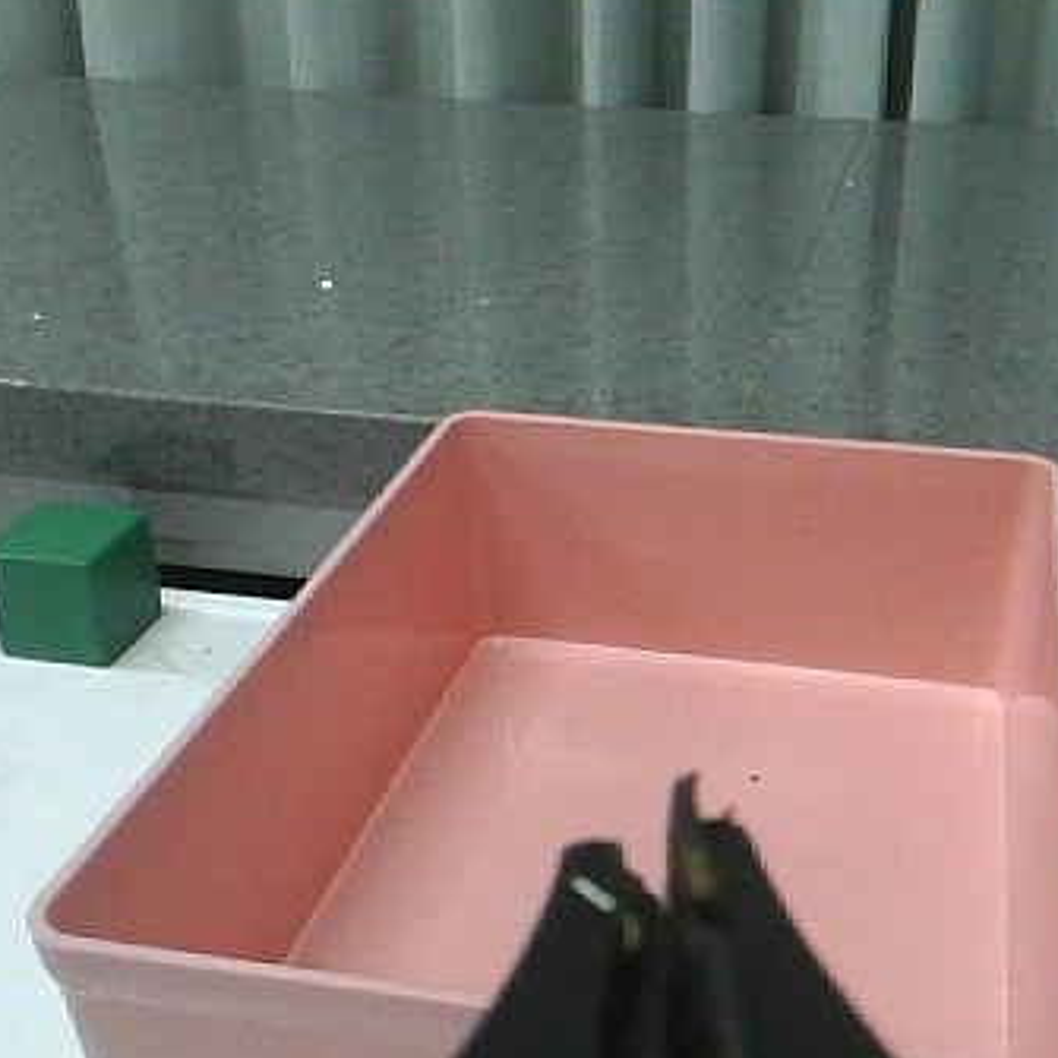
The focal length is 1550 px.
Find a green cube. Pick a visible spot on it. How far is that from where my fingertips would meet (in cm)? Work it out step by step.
Where the fingertips would meet: pixel (671, 955), depth ≈ 11.7 cm
Green cube: pixel (67, 573), depth ≈ 62.3 cm
Forward = object depth − fingertip depth = 62.3 − 11.7 = 50.6 cm
Right of the fingertips ≈ -22.8 cm
Down from the fingertips ≈ -1.4 cm
Total distance = √(forward² + right² + down²) = √(50.6² + (-22.8)² + (-1.4)²) = 55.5 cm
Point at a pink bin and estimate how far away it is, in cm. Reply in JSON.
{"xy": [573, 614], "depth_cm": 63.8}
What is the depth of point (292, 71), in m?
1.26
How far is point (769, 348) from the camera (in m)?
0.71
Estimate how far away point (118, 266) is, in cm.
81.9
